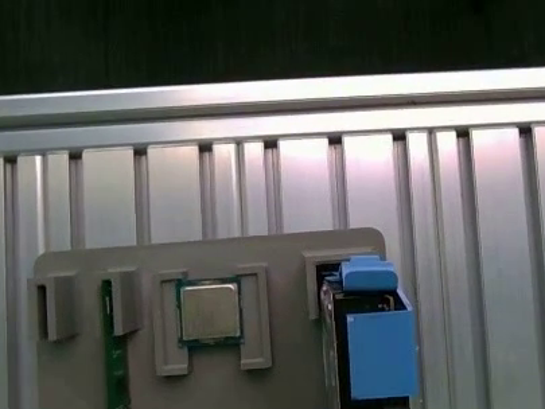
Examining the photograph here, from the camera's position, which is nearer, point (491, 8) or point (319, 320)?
point (319, 320)

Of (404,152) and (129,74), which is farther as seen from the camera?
(129,74)

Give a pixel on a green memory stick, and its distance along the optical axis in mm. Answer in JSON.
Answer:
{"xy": [113, 402], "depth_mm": 292}

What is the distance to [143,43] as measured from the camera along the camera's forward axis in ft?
3.864

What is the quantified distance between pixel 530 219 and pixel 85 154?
0.902 feet

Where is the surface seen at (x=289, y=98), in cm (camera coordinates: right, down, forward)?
(1.1, -6.4, 32.7)

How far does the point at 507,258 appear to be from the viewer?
30.8 cm

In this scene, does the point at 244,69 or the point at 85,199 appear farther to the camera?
the point at 244,69

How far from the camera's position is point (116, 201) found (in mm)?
331

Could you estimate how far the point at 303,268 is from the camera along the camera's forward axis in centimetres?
31.0

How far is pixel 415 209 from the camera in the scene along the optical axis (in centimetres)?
31.6

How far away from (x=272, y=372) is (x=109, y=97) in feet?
0.627

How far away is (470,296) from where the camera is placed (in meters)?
0.309

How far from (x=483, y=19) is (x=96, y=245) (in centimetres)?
107.7

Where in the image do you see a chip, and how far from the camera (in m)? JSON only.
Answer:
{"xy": [210, 312], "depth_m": 0.300}

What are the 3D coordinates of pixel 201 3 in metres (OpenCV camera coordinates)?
(-0.151, -0.434, 1.182)

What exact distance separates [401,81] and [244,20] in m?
0.915

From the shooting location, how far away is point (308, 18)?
116.0 cm

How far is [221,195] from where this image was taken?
326mm
